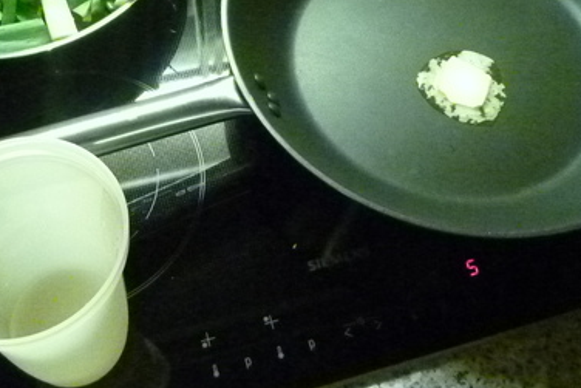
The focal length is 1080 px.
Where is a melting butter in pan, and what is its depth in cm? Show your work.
Pixel: (462, 87)
Opposite edges: (421, 70), (502, 102)
Apparent span = √((502 - 421)² + (102 - 70)²) = 87 px
True span ≈ 5.8 cm
Distance from the camera = focal length × true span / apparent span = 1080 × 5.8 / 87 = 72.0 cm
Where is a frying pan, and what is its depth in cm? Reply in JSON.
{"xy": [433, 0], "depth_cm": 75.6}
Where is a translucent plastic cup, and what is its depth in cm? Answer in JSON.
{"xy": [27, 258], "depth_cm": 57.8}
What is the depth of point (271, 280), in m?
0.611
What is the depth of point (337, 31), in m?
0.738
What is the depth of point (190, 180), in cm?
65.0
